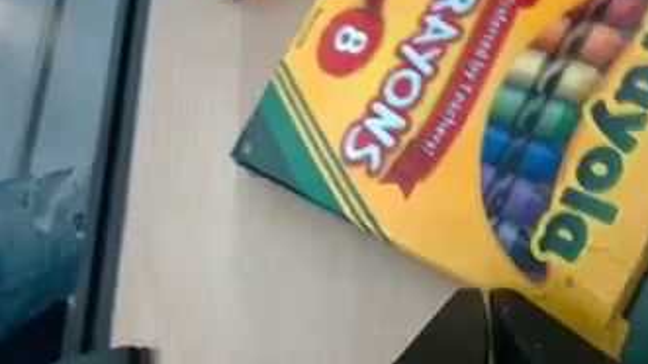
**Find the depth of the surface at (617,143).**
Roughly 9.8 cm.

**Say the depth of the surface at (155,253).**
Around 18.4 cm.

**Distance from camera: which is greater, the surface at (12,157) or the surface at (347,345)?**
It's the surface at (12,157).

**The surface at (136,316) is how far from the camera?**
18.0 cm.

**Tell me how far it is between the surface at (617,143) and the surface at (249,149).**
It comes to 8.8 cm.

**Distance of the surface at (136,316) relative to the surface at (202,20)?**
It comes to 9.3 cm.

